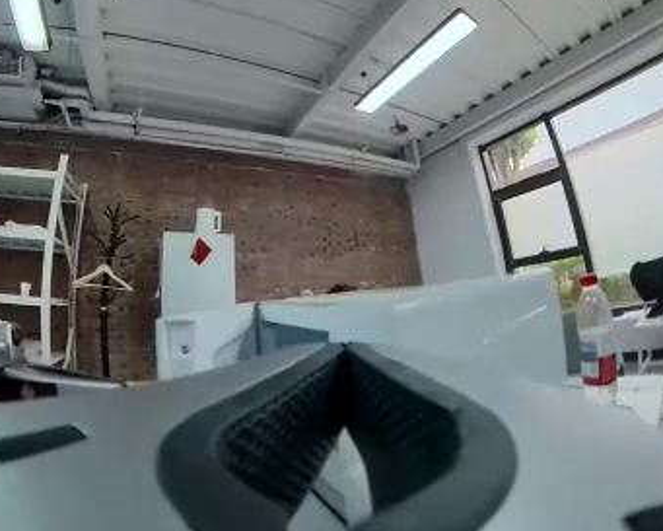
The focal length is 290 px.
<question>Is it more than 0.1 m from the camera to the spot at (420,327)? Reply YES or NO.</question>
<answer>YES</answer>
<question>Judge whether the spot at (523,226) lies more than 6 m away from the camera. Reply YES or NO.</question>
<answer>NO</answer>
<question>Give the depth of the spot at (533,142) relative to the camera.</question>
<answer>~2.51 m</answer>
<question>Tell me the distance from the viewpoint to the spot at (611,224).</question>
<answer>~2.02 m</answer>
<question>quick q: the spot at (296,259) under 6 m from the cam? Reply YES or NO.</question>
<answer>YES</answer>
<question>Give me the range from the camera to the spot at (166,259).</question>
<answer>~1.88 m</answer>
<question>distance from camera to the spot at (329,123)?</question>
<answer>~2.85 m</answer>
<question>Kindly provide the distance between the spot at (611,224) and the spot at (329,123).</question>
<answer>~2.95 m</answer>
